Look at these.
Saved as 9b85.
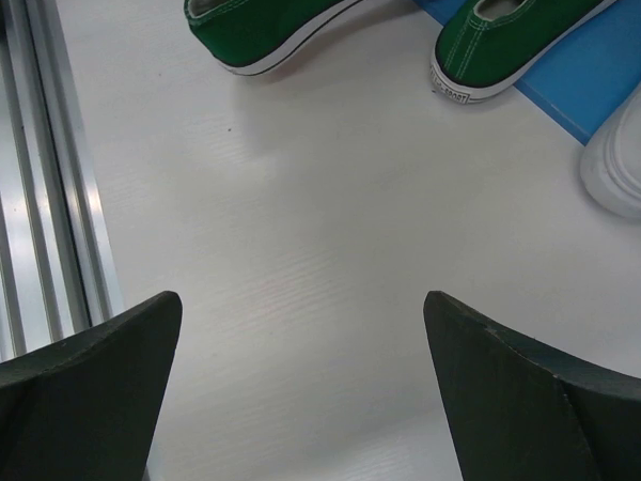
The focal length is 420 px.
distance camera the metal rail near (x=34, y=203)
34.0 cm
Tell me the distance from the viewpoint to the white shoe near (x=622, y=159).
28.4 cm
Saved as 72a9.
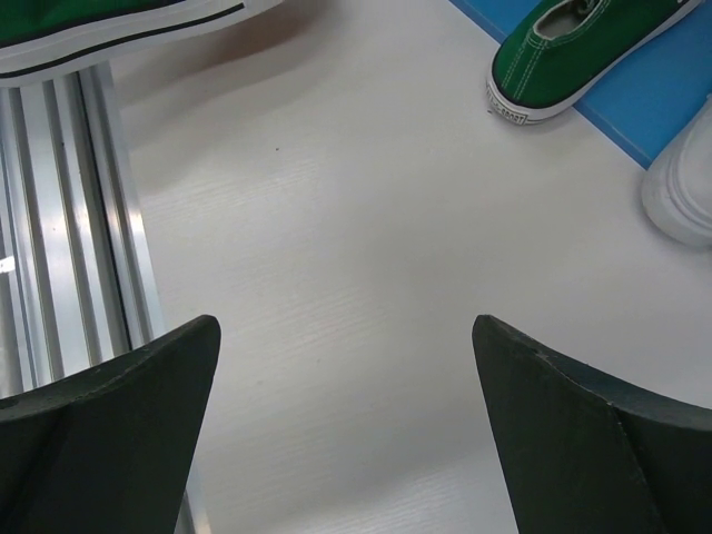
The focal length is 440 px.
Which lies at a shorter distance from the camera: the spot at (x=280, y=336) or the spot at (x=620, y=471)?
the spot at (x=620, y=471)
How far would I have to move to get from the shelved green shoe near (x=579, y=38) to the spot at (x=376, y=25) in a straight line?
16.7 cm
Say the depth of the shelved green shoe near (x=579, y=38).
29.0 cm
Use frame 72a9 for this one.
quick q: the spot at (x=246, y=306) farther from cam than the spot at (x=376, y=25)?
no
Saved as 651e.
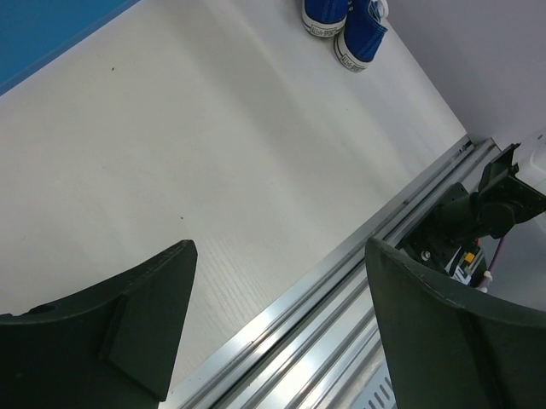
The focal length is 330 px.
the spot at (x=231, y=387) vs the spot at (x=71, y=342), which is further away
the spot at (x=231, y=387)
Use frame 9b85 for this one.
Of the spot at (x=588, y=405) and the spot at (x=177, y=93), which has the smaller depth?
the spot at (x=588, y=405)
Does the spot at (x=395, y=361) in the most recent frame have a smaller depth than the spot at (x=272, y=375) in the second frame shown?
yes
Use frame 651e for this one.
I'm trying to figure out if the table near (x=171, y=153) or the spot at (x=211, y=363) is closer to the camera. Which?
the spot at (x=211, y=363)
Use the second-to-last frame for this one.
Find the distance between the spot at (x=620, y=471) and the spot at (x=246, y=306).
28.3 cm
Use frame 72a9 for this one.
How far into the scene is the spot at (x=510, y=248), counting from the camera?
32.3 cm
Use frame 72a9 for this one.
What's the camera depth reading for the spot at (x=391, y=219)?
33.4 cm
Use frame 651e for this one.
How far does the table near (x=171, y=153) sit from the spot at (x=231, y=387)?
23.0 cm
